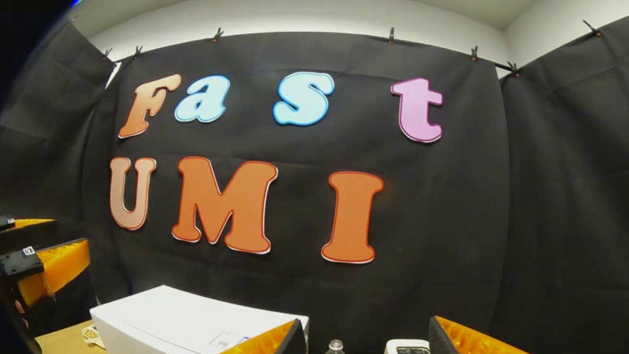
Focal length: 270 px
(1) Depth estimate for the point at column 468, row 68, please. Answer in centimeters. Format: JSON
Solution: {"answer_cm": 80.2}
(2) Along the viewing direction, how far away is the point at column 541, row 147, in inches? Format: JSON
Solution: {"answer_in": 22.9}
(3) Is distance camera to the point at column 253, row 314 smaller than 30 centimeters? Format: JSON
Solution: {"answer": false}
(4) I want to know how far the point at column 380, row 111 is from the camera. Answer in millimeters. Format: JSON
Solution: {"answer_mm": 755}
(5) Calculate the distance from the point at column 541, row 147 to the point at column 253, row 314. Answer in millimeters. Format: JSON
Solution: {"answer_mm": 963}
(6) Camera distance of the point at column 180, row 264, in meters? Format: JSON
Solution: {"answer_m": 0.702}
